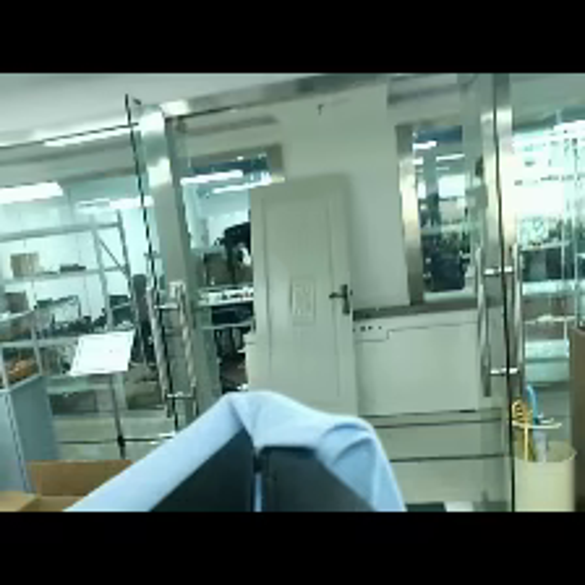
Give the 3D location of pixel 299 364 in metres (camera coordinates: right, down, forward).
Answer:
(0.322, 0.271, 4.246)

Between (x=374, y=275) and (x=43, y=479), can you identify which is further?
(x=374, y=275)

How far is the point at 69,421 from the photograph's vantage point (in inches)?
140.68

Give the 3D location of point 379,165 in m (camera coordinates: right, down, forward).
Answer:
(0.842, -1.070, 3.995)

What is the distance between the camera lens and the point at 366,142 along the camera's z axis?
3.980 meters

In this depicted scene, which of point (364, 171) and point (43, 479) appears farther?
point (364, 171)

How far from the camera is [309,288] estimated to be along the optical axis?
13.665 ft

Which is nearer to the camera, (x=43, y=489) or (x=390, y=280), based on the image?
(x=43, y=489)

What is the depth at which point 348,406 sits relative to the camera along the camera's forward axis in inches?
168.99

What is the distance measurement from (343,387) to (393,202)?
133.1 cm

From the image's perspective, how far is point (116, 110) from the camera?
3521 millimetres

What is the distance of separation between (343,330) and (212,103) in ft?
5.759

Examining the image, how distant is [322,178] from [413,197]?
2.037ft

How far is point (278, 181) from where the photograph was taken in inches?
160.63

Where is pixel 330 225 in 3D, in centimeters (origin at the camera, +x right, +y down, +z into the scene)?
(52.4, -68.6, 409.2)

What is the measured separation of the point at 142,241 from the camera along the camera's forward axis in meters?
3.735

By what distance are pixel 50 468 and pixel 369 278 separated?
2.407 metres

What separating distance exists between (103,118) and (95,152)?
234 mm

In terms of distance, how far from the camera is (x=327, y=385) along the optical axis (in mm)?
4270

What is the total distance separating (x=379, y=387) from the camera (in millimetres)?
4355

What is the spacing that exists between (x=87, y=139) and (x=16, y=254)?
840 mm
